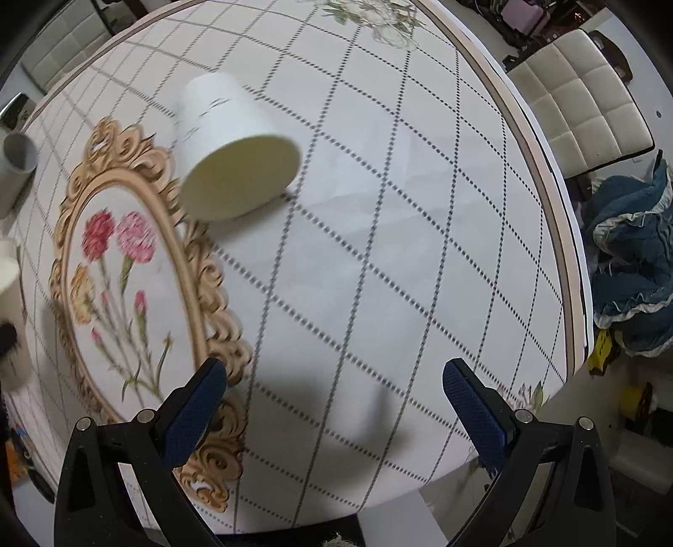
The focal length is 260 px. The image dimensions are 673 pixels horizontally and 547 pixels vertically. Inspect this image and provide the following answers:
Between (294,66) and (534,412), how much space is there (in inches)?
16.72

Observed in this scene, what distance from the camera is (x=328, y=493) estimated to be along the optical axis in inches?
6.88

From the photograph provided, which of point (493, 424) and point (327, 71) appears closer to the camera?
point (493, 424)

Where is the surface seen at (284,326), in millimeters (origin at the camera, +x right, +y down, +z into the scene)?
(-34, 27, 170)

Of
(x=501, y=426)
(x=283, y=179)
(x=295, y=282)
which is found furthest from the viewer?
(x=295, y=282)

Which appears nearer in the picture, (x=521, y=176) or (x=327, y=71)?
(x=327, y=71)

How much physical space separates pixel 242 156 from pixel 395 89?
16.3cm

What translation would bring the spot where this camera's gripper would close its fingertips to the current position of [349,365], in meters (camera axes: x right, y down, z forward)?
(0.009, 0.019, 0.046)

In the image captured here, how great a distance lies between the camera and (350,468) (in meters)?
0.177

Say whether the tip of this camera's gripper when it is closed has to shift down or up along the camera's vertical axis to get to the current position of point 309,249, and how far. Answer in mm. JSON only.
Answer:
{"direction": "up", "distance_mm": 60}

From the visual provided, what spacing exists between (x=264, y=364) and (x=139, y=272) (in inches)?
4.72

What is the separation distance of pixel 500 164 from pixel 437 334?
0.171 metres

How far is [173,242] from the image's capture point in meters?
0.161

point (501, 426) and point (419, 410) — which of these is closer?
point (501, 426)

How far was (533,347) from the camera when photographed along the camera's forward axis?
196 mm

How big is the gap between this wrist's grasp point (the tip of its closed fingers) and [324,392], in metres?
0.060

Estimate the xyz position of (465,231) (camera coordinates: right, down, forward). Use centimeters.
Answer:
(10.4, -4.3, 18.4)

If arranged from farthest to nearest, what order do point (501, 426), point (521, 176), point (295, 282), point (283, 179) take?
point (521, 176) > point (295, 282) > point (283, 179) > point (501, 426)

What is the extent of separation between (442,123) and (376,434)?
0.267 meters

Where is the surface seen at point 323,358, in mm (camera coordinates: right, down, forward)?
(-8, 50, 173)

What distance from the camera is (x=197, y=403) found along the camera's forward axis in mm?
80

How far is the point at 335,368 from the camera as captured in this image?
174mm

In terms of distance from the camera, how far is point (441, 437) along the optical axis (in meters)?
0.185

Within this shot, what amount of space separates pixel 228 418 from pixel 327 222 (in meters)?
0.162

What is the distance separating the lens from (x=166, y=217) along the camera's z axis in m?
0.159

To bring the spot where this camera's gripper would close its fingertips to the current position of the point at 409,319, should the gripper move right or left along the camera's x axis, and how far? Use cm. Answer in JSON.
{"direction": "right", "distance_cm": 5.2}

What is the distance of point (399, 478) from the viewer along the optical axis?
18.2 cm
